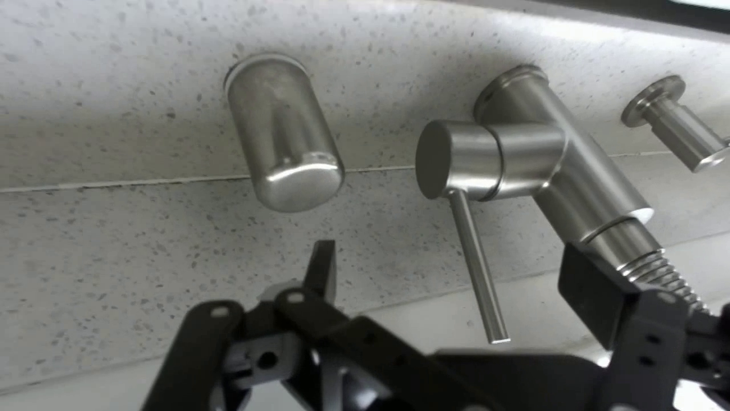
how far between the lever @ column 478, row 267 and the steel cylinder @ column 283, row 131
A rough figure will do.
About 4 inches.
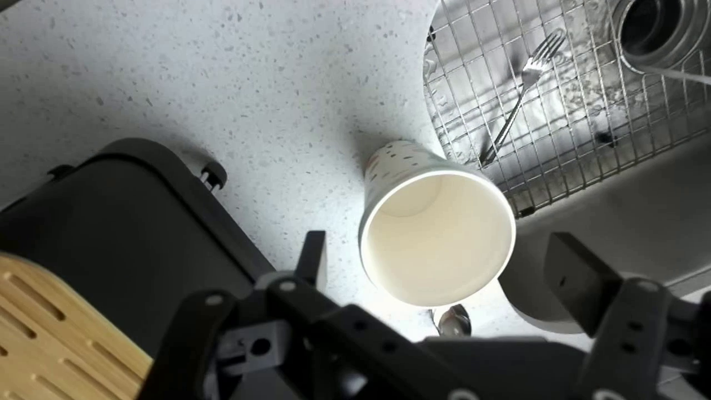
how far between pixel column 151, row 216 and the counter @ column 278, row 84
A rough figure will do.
About 5 inches.
